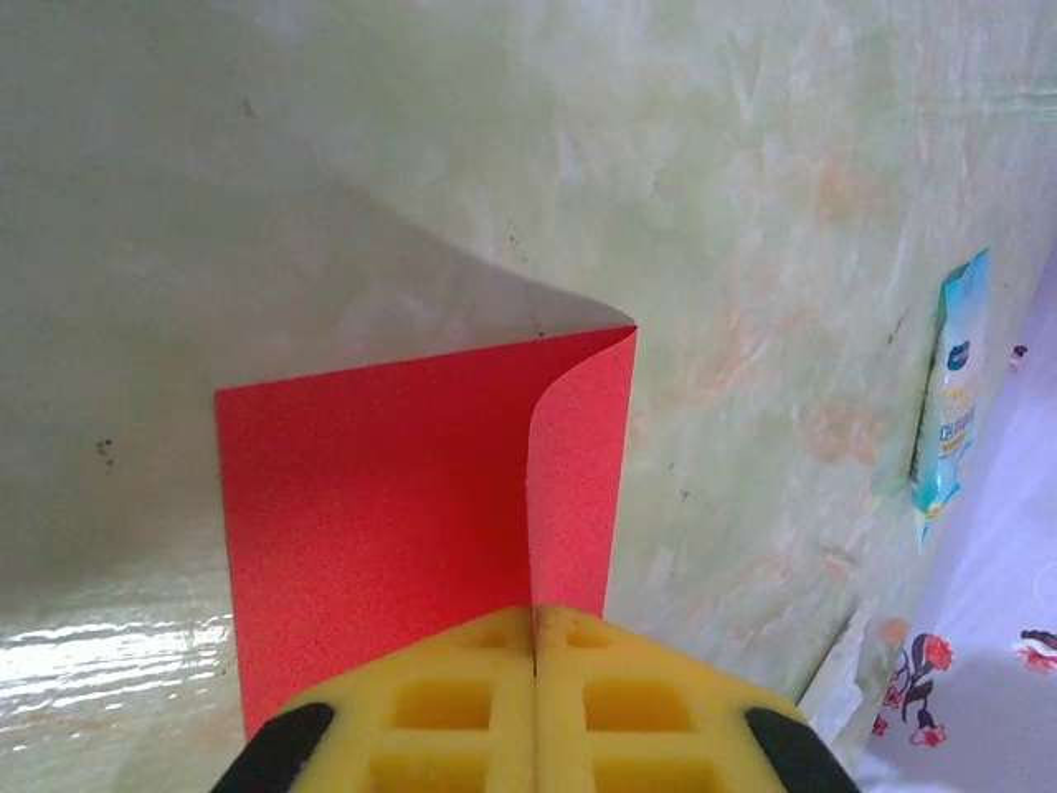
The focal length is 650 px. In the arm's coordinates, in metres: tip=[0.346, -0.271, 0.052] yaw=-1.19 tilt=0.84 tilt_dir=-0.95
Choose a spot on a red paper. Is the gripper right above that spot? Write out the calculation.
Red paper: at (393, 491)
Going straight down, the gripper lands at: (394, 514)
Error right in the image ≈ 0.000 m
Error up in the image ≈ 0.004 m
Image right, in the arm's axes = (cos(yaw), sin(yaw)) = (cos(-1.19), sin(-1.19)) = (0.372, -0.928)
Image up, in the arm's axes = (-sin(yaw), cos(yaw)) = (0.928, 0.372)
Move = error right × image right + error up × image up = 0.000 × (0.372, -0.928) + 0.004 × (0.928, 0.372) = (0.004, 0.001) m
Goal = tip + move = (0.346, -0.271) + (0.004, 0.001) = (0.350, -0.270) m
Length of the move = √(0.004² + 0.001²) = 0.004 m
Lined up (within 0.02 m)? 0.004 < 0.02, so yes
